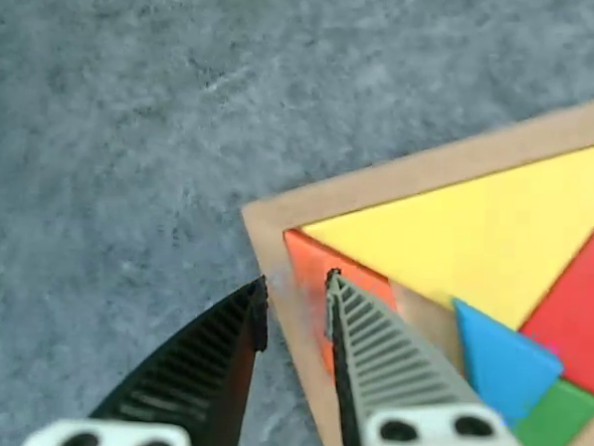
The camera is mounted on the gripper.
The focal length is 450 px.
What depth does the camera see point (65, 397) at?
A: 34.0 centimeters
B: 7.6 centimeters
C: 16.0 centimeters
C
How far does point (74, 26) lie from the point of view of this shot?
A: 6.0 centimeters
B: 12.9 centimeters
B
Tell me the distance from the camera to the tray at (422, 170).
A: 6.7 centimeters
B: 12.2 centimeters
B
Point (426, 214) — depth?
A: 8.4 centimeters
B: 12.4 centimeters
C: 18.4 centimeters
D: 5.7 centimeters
B
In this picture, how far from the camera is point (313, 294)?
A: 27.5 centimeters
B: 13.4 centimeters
B
